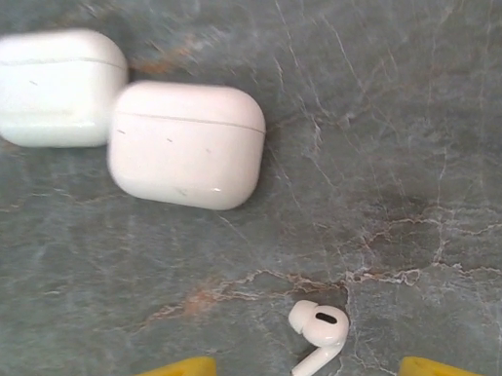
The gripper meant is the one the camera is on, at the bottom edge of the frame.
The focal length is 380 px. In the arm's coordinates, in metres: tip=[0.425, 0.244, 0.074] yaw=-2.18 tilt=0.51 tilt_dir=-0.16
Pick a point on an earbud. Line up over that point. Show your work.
Earbud: pixel (319, 337)
Going straight down, the gripper lands at: (334, 332)
Error right in the image ≈ -0.005 m
Error up in the image ≈ -0.002 m
Image right, in the arm's axes = (cos(yaw), sin(yaw)) = (cos(-2.18), sin(-2.18)) = (-0.572, -0.820)
Image up, in the arm's axes = (-sin(yaw), cos(yaw)) = (0.820, -0.572)
Move = error right × image right + error up × image up = -0.005 × (-0.572, -0.820) + (-0.002) × (0.820, -0.572) = (0.001, 0.005) m
New position = tip + move = (0.425, 0.244) + (0.001, 0.005) = (0.426, 0.249) m
Distance to move = √(0.001² + 0.005²) = 0.005 m
Lined up before moving (within 0.02 m)? 0.005 < 0.02, so yes
